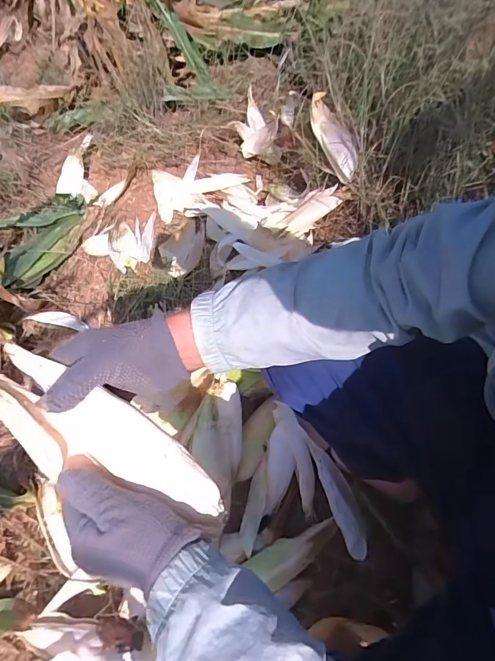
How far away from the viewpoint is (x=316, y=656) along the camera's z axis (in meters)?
0.24

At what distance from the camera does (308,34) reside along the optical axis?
3.808 feet

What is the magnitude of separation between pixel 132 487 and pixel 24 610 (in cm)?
47.8

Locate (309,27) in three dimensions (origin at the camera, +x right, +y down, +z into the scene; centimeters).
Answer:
(19.0, -91.8, 113.9)

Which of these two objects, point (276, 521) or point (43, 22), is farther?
point (43, 22)

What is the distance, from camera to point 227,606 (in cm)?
24.7

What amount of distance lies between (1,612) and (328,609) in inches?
19.46

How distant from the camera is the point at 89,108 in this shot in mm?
1272

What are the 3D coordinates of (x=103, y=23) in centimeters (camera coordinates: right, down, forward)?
(-50.6, -108.1, 132.3)

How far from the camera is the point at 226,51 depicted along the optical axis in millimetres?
1423

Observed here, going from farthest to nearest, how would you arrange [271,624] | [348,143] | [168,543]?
[348,143]
[168,543]
[271,624]

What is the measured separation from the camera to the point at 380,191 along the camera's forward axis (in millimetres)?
847

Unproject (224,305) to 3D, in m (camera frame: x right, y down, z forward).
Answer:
(-0.019, -0.022, 0.328)

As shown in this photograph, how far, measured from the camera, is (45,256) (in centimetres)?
102.1

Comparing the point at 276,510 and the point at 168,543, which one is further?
the point at 276,510

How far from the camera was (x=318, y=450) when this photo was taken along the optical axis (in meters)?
0.66

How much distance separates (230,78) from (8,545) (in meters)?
1.67

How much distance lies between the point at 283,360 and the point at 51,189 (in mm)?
1181

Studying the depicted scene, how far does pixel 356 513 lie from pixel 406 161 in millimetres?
756

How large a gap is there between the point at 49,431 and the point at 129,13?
140.0cm

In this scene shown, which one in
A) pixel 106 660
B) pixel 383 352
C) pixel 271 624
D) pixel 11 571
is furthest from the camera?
pixel 11 571

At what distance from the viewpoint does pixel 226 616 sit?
0.800 feet

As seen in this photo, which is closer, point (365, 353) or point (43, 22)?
point (365, 353)
